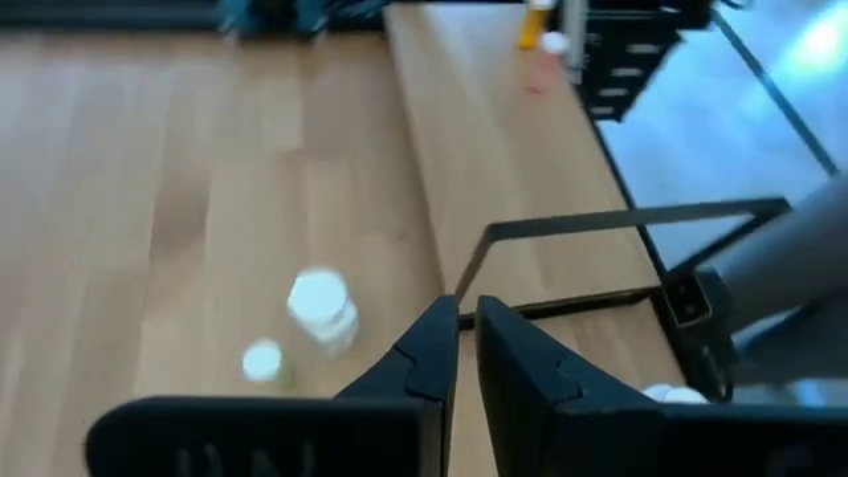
the chunky white bottle at [322, 309] camera depth = 30 cm.
tool tip to the round white cap at [263, 355] along axis = 16 cm.
lateral correction for the round white cap at [263, 355] = Left.
L/R of the tiny bottle at [546, 65] w.r.t. gripper = Right.
the chunky white bottle at [322, 309] lateral side = Left.
